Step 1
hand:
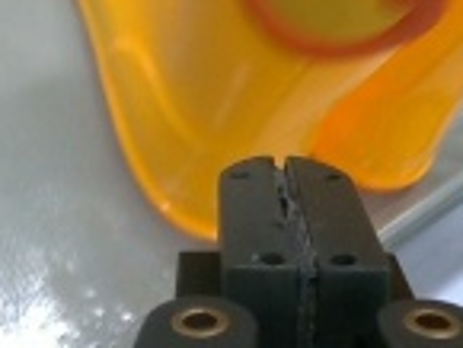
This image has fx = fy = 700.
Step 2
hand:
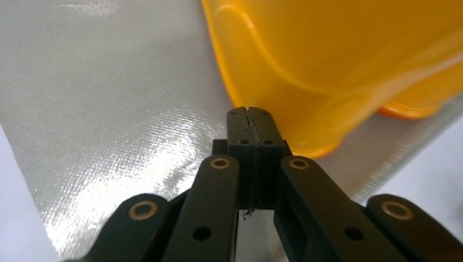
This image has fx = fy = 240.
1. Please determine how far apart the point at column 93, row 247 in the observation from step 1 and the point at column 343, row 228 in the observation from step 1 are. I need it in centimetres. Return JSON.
{"estimate_cm": 16.4}
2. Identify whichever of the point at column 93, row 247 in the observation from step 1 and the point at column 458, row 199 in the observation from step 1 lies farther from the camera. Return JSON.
{"estimate": "point at column 458, row 199 in the observation from step 1"}
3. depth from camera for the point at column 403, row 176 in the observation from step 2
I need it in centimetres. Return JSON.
{"estimate_cm": 34.5}
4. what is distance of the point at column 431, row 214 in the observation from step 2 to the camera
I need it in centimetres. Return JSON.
{"estimate_cm": 33.3}
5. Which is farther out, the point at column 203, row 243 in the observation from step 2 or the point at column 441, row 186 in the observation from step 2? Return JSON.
{"estimate": "point at column 441, row 186 in the observation from step 2"}
